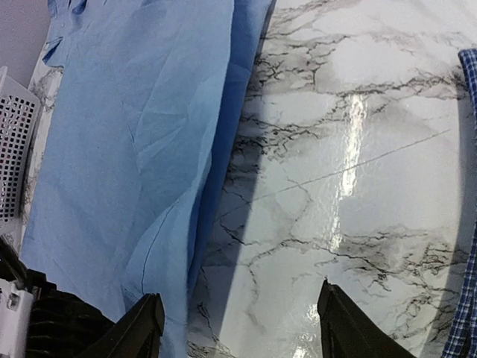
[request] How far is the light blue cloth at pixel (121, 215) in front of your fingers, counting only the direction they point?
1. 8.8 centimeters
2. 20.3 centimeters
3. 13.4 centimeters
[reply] 3.
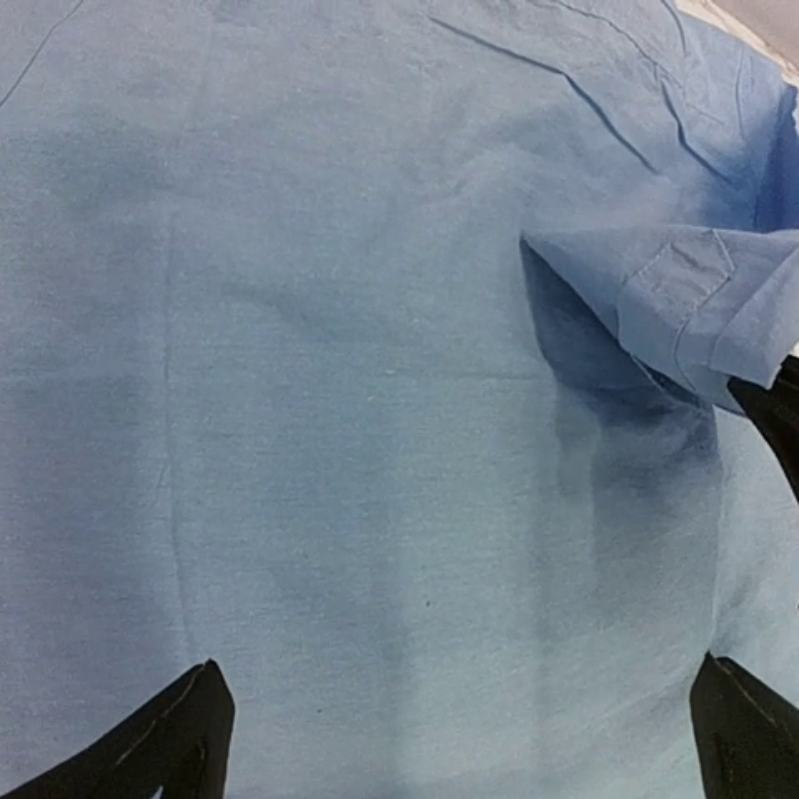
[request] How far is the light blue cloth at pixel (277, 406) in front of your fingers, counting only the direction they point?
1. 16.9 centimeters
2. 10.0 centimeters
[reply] 2.
